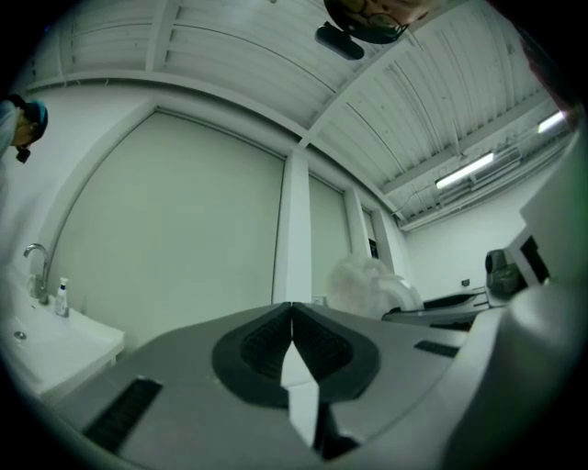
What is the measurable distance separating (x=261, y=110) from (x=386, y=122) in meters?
1.255

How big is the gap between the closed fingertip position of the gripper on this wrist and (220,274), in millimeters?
753

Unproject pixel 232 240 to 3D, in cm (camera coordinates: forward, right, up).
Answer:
(81.7, -38.5, -3.1)

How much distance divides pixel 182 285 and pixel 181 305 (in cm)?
9.8

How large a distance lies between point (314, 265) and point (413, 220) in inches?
96.26

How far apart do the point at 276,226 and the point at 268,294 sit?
47.9cm

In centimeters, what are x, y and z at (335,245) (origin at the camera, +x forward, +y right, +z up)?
(141.8, 42.9, -11.1)

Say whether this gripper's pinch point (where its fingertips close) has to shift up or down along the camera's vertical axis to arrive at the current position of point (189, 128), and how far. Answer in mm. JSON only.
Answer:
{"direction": "up", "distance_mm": 957}

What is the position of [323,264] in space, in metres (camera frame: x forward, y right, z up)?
(1.235, 0.264, -0.273)

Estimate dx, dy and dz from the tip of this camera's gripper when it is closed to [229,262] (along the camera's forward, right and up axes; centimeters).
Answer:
(64.9, -39.2, -10.6)

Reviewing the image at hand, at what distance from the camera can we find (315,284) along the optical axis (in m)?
1.114

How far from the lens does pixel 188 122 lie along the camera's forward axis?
2.718 ft

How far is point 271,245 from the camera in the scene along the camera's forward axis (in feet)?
3.095

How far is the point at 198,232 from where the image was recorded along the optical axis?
707mm

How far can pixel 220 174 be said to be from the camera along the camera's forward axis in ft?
2.907

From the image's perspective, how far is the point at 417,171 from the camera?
4.817 ft

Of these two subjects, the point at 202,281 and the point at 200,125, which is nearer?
the point at 202,281

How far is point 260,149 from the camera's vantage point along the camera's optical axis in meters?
1.168

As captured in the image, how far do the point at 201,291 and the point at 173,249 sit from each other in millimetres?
271

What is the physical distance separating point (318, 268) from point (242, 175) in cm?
98.9

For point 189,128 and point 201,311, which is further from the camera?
point 189,128

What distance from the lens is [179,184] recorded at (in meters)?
0.712

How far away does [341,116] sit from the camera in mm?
1073
